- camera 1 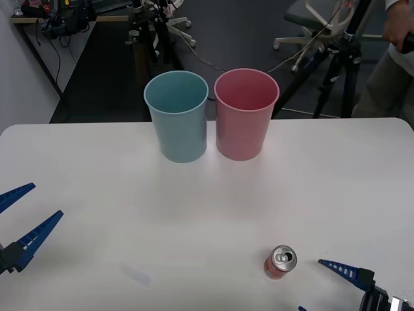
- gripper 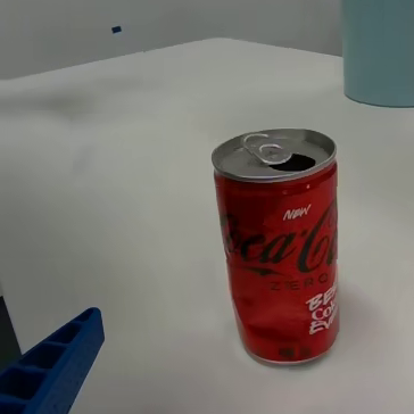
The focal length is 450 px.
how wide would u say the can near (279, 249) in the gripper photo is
I'd say 49 mm.
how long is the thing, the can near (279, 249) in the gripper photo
About 109 mm, I think.
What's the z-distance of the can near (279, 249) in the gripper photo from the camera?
180 mm, roughly.
